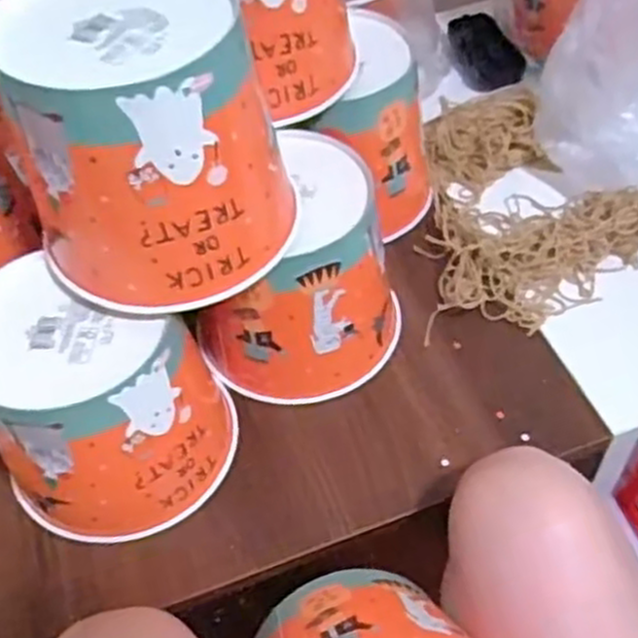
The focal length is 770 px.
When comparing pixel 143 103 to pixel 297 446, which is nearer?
pixel 143 103

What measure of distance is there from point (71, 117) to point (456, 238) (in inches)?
13.89

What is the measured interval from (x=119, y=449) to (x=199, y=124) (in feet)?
0.645

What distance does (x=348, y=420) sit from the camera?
0.576 metres

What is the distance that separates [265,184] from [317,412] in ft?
0.599

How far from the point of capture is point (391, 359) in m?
0.612

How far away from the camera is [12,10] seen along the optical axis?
0.457 m

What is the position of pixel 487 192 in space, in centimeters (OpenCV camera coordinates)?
(15.8, -11.6, 73.3)

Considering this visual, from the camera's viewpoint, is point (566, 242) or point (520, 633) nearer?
point (520, 633)

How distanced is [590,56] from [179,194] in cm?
40.9

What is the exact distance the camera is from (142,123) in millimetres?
400

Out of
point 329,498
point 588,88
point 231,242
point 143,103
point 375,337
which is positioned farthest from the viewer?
point 588,88

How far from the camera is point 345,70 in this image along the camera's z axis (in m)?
0.614

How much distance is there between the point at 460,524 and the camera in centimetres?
44.8

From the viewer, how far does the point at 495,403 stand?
0.576 meters

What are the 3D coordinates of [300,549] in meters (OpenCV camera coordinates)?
(-0.013, 0.158, 0.514)

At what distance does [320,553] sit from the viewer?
511 millimetres

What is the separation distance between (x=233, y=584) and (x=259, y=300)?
19.1 cm

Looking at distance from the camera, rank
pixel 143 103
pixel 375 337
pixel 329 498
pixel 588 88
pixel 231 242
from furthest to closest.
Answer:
1. pixel 588 88
2. pixel 375 337
3. pixel 329 498
4. pixel 231 242
5. pixel 143 103

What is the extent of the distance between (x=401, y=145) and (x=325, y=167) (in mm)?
118

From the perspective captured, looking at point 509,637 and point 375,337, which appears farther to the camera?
point 375,337

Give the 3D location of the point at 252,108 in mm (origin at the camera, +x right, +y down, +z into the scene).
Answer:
(-35, -112, 444)

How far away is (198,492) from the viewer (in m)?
0.532
